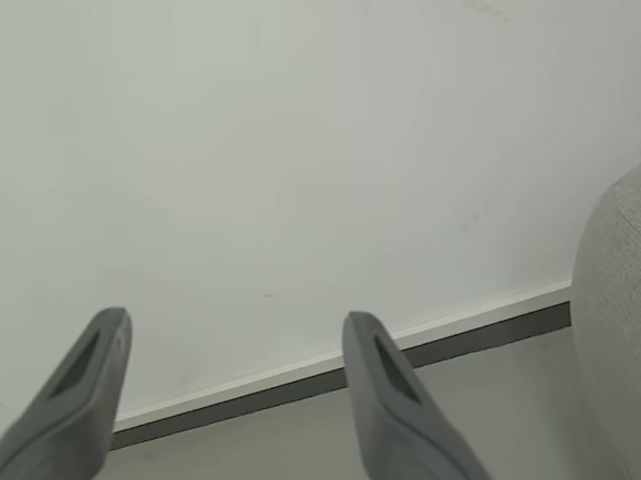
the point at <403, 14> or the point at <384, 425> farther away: the point at <403, 14>
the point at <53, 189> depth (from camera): 67.4 cm
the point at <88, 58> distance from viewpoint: 60.1 cm
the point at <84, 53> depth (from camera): 59.8 cm
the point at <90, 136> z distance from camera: 64.1 cm
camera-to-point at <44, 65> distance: 60.3 cm
